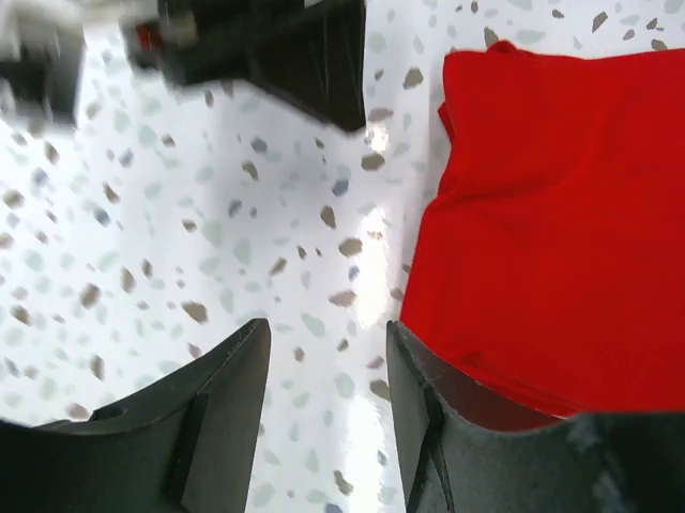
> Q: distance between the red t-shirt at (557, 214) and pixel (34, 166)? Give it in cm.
46 centimeters
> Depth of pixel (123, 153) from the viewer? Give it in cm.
38 centimeters
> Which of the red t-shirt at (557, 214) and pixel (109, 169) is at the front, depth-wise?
the red t-shirt at (557, 214)
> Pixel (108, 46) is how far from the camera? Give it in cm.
40 centimeters
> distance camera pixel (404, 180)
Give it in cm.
33 centimeters
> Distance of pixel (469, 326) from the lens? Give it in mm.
268 millimeters
